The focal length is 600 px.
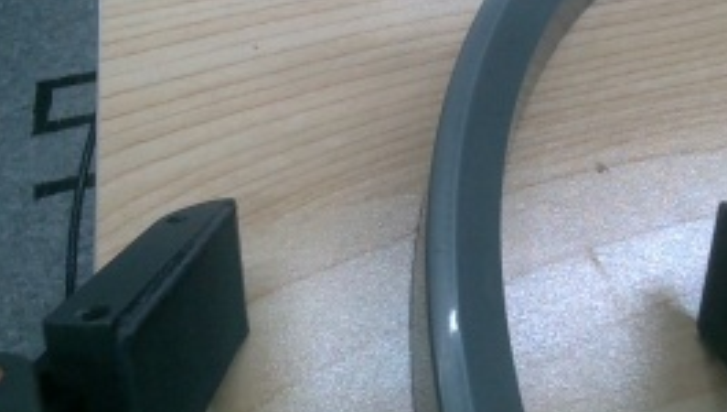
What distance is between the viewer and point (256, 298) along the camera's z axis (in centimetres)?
10.9

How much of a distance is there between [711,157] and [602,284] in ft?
0.124

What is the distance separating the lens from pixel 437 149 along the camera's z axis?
0.304 feet

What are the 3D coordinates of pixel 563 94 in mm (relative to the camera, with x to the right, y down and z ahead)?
(43, -24, 125)

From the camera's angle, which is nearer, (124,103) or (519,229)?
(519,229)

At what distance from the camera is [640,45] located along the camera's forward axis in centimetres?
12.9

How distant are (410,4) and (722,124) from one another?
0.244 ft

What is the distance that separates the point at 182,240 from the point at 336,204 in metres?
0.040

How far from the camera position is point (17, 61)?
0.994 meters

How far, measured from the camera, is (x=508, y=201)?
0.372ft

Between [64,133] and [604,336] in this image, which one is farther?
[64,133]

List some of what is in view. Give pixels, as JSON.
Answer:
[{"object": "ring", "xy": [462, 295]}]

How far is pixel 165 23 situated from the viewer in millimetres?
143

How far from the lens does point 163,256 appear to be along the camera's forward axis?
0.077 meters

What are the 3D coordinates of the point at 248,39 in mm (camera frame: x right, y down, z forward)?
(-26, -38, 139)

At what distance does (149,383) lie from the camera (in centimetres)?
6.8

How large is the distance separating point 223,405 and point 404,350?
1.23 inches

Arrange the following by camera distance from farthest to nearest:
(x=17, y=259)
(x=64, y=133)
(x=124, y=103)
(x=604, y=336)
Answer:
(x=64, y=133) > (x=17, y=259) > (x=124, y=103) > (x=604, y=336)
